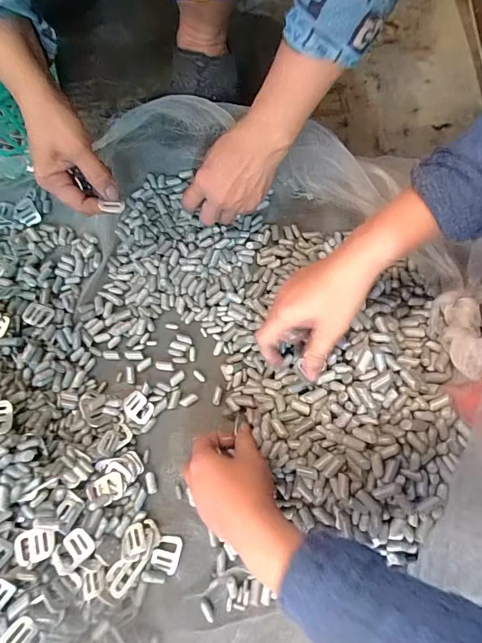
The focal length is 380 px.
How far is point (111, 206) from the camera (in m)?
0.37
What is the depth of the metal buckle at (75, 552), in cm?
33.8
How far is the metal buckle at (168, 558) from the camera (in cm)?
36.7
